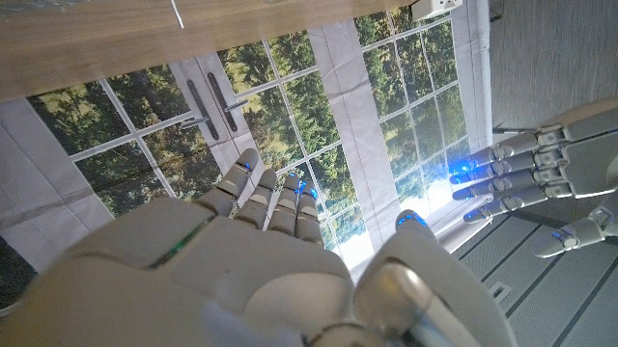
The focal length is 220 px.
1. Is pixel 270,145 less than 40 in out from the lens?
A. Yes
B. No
A. Yes
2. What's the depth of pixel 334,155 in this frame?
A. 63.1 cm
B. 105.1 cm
A. 63.1 cm
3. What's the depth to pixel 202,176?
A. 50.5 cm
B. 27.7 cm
A. 50.5 cm
